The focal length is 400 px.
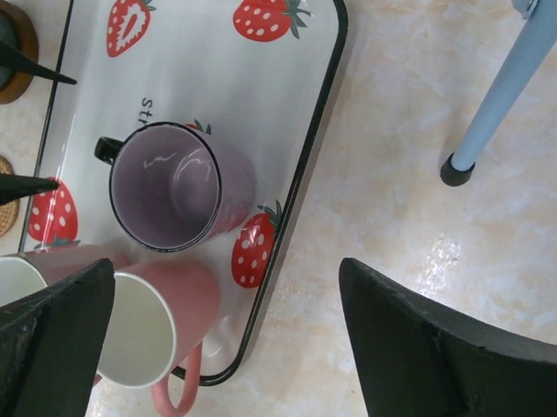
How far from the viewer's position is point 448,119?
0.303 metres

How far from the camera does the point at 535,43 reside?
0.168m

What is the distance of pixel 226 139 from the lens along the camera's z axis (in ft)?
1.125

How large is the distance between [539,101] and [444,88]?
60mm

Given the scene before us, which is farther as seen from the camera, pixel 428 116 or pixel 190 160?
pixel 190 160

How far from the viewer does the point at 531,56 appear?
0.174 m

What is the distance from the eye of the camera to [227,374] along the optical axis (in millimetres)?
340

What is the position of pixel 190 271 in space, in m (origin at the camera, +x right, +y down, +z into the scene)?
(-0.072, 0.052, 0.317)

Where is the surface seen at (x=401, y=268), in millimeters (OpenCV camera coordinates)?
(93, 47, 316)

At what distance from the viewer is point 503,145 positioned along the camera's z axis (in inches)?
11.62

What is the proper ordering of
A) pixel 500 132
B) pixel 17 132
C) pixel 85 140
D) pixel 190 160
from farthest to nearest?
pixel 17 132 > pixel 85 140 > pixel 190 160 > pixel 500 132

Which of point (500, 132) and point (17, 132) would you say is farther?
point (17, 132)

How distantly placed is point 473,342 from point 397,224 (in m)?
0.244

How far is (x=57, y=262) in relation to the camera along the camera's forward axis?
0.937 feet

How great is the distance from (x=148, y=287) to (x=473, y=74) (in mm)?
272

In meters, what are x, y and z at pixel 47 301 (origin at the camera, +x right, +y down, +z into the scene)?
(-0.057, 0.023, 0.092)

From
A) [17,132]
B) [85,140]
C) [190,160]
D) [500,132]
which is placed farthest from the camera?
[17,132]

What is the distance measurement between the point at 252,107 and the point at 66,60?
0.655ft

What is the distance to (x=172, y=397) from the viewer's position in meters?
0.374

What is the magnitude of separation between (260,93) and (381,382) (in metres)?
0.269

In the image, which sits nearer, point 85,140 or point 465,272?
point 465,272

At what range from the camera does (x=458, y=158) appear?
269 mm

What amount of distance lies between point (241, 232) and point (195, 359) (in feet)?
0.367
